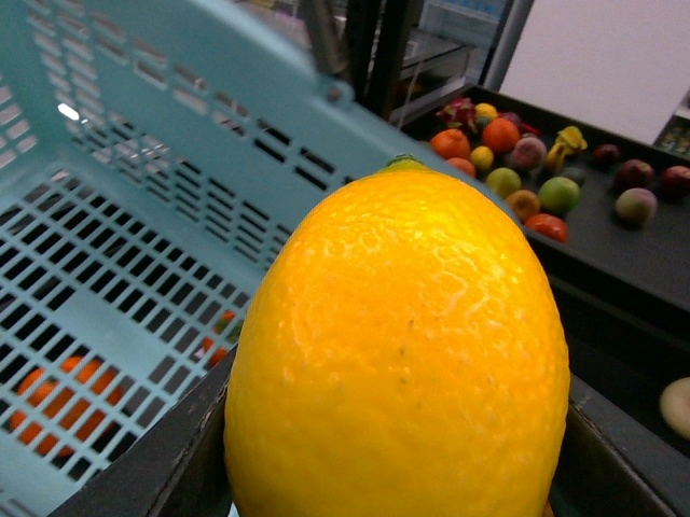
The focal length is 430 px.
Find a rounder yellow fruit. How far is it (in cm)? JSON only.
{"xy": [399, 385], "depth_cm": 5.9}
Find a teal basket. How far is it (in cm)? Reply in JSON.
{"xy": [174, 135], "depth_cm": 29.0}
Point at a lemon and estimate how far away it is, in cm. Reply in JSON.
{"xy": [482, 155], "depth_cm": 101.6}
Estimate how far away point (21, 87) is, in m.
0.311
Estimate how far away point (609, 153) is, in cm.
113.8
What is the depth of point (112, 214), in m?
0.361
